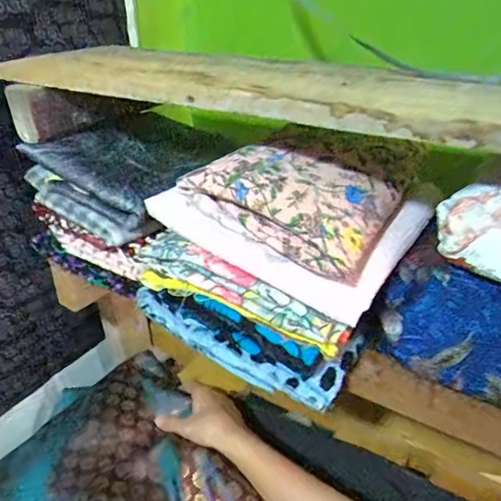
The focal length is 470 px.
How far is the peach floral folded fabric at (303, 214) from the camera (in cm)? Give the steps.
Opposite edges: (179, 180), (358, 279)
Real size ≈ 17.0 cm
Size in the image = sqrt((358 - 179)^2 + (279 - 180)^2) = 205 px
Depth = focal length * real size / size in the image = 470 * 17.0 / 205 = 39.0 cm
